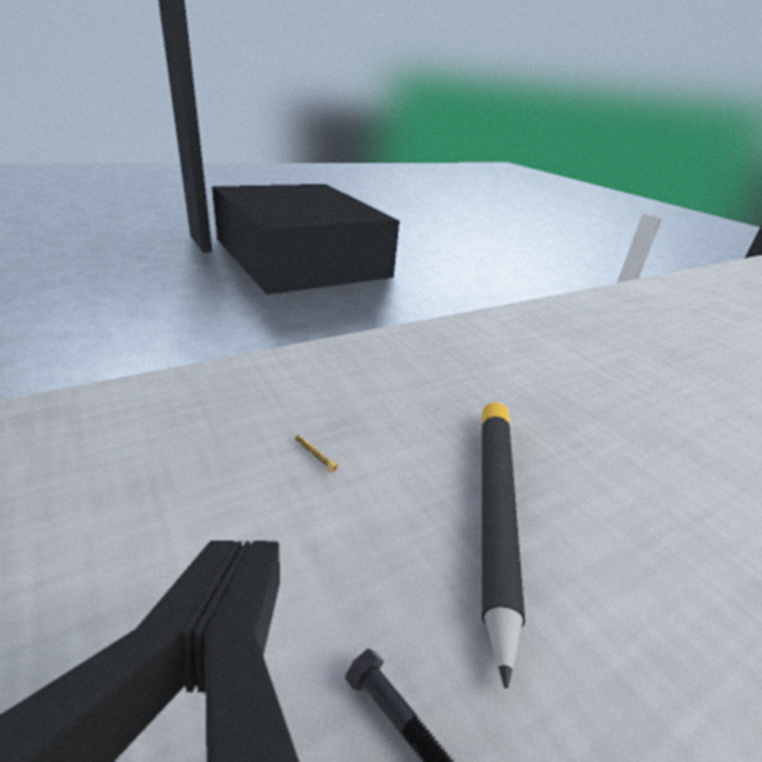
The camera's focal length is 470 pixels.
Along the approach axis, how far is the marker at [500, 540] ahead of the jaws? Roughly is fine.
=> 5 centimetres
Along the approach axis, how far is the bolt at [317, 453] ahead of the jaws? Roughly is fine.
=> 9 centimetres
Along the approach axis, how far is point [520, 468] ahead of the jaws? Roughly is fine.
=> 10 centimetres
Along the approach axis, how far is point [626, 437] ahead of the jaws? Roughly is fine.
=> 13 centimetres
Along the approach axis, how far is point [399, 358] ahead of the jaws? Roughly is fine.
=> 18 centimetres
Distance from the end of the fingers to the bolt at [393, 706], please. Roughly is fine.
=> 5 centimetres
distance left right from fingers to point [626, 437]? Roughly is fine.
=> 15 centimetres to the right
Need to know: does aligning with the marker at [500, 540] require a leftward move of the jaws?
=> no
